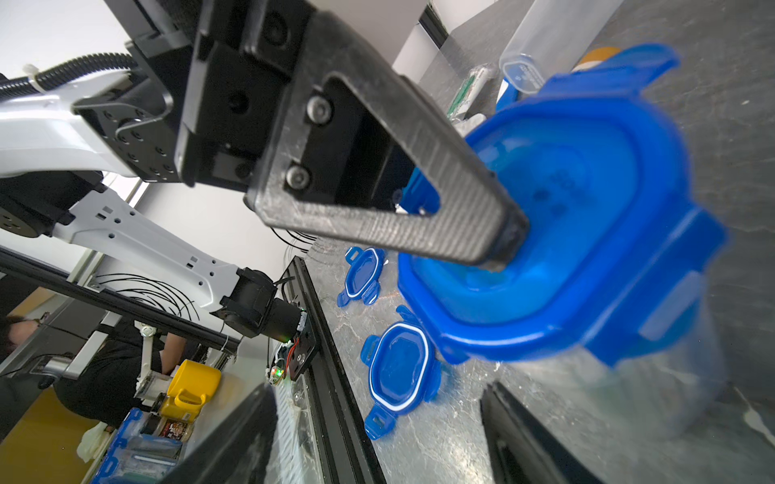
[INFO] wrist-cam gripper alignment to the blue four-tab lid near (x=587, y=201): 4.9 cm right, 6.7 cm up
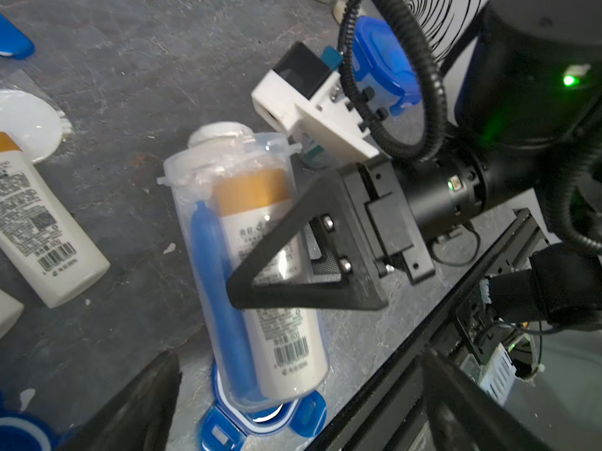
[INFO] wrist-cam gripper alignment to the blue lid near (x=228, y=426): 5.1 cm left, 14.7 cm down
